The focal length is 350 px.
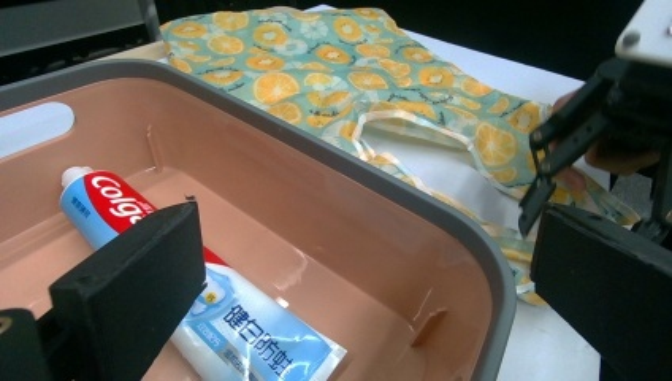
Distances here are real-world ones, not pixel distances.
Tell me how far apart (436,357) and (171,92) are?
228 mm

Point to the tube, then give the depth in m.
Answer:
(111, 203), 0.197 m

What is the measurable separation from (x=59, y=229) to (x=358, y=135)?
0.25m

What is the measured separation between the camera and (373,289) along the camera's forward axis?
20.9 centimetres

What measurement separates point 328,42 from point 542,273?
1.475 feet

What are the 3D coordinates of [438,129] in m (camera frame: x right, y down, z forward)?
(0.107, -0.064, 0.361)

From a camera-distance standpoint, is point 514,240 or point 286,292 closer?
point 286,292

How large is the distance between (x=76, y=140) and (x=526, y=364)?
0.31 m

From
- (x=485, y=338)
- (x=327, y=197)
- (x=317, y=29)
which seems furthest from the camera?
(x=317, y=29)

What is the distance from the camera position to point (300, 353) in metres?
0.17

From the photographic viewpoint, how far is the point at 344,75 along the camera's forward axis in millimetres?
407

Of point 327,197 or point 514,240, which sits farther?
point 514,240

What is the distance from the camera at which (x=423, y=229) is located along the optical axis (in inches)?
6.42

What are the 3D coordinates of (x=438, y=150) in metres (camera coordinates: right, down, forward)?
(0.100, -0.040, 0.337)

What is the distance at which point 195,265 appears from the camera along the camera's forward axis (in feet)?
0.27

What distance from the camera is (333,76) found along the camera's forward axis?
1.314 ft

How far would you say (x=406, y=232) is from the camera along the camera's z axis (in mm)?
171

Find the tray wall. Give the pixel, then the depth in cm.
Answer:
(357, 180), 17.4 cm

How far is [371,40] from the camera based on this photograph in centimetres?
48.4
